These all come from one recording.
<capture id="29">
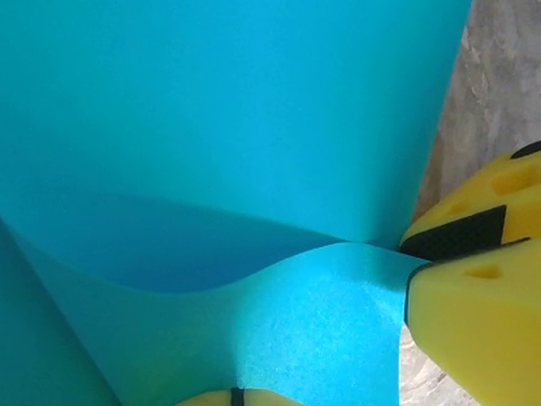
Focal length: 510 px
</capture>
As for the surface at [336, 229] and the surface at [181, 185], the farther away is the surface at [336, 229].
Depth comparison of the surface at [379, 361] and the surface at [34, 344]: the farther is the surface at [379, 361].
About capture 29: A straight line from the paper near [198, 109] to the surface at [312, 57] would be 2.4 cm long.
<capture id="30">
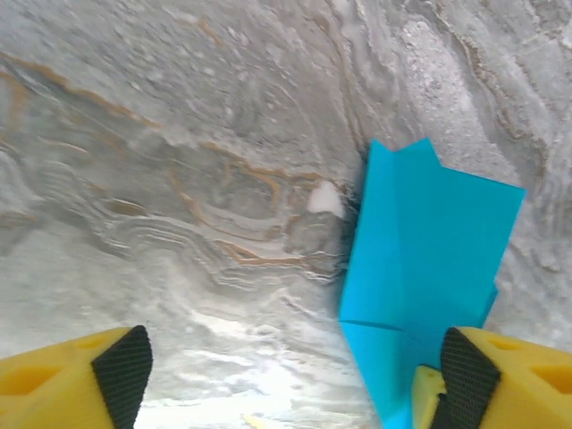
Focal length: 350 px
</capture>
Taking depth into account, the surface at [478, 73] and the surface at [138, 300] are 25.0 cm apart.
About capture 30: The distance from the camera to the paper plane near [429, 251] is 19.3 cm.
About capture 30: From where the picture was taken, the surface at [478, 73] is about 23.7 cm away.
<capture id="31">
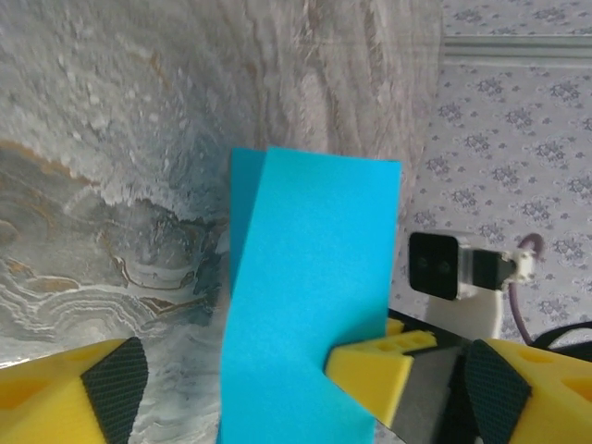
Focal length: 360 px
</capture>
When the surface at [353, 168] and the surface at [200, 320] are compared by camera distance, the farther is the surface at [200, 320].
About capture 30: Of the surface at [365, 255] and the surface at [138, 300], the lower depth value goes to the surface at [138, 300].
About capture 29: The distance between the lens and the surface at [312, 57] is 8.5 cm.
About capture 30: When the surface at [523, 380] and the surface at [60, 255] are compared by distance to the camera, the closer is the surface at [523, 380].
